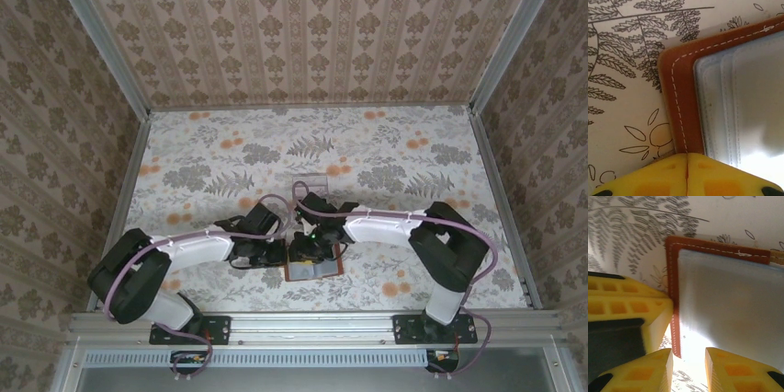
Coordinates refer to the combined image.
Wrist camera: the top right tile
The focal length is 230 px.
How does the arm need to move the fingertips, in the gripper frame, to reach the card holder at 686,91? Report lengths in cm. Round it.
Left by 0 centimeters / up by 3 centimeters / forward by 0 centimeters
